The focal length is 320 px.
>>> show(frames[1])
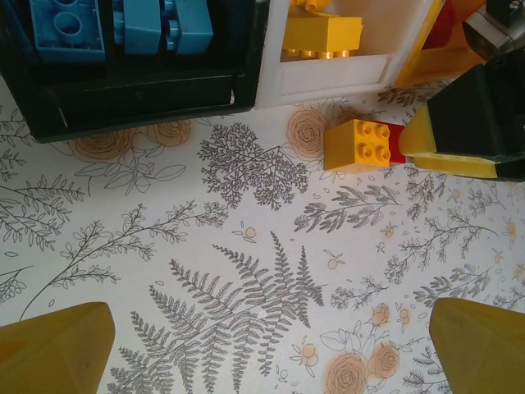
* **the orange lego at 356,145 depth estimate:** 222 millimeters.
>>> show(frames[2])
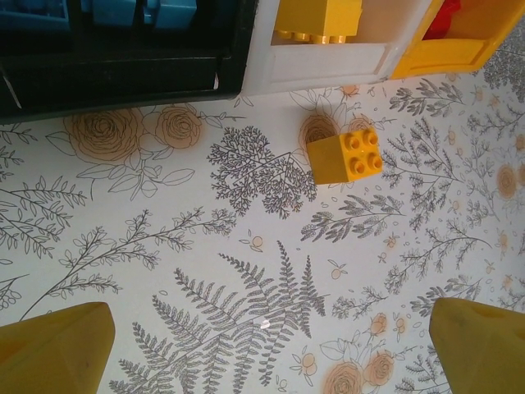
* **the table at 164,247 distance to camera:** 192 millimeters.
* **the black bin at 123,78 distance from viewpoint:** 139 millimeters.
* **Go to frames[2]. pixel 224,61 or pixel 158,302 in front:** Pixel 224,61.
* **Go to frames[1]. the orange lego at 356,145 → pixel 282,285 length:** 113 millimeters.
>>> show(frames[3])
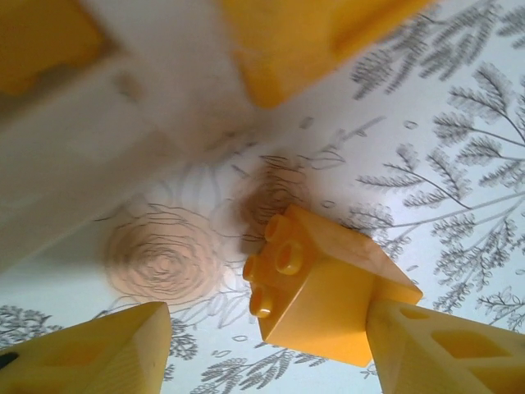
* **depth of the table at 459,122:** 109 millimeters.
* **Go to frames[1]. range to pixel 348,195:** 263 millimeters.
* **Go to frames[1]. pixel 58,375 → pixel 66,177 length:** 142 millimeters.
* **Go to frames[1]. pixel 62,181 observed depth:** 183 millimeters.
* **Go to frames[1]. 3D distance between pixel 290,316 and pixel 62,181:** 175 millimeters.
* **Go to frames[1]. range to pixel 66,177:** 184 millimeters.
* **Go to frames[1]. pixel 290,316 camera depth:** 234 millimeters.
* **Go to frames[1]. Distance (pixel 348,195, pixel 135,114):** 171 millimeters.
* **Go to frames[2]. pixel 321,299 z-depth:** 243 millimeters.
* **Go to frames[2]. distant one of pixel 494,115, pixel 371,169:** Pixel 494,115.
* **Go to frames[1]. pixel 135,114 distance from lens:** 170 millimeters.
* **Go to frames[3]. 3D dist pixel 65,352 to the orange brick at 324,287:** 62 millimeters.
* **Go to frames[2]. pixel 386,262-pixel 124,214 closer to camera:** Pixel 124,214.
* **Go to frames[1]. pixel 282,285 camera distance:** 234 millimeters.
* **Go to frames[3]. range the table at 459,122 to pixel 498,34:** 28 millimeters.
